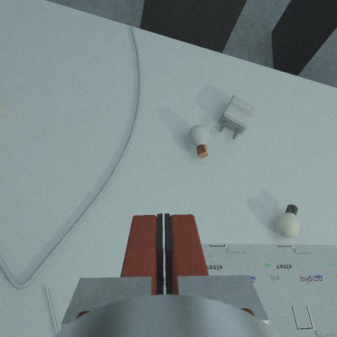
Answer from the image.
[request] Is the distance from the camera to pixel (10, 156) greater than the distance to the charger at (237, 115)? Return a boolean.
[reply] False
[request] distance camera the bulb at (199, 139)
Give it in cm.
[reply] 33.4 centimeters
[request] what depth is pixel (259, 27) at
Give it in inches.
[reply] 88.8 inches
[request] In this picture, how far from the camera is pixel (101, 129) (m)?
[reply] 0.336 meters
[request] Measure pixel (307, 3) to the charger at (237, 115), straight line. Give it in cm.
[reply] 184.5 centimeters
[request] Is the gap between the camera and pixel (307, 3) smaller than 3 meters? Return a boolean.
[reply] True
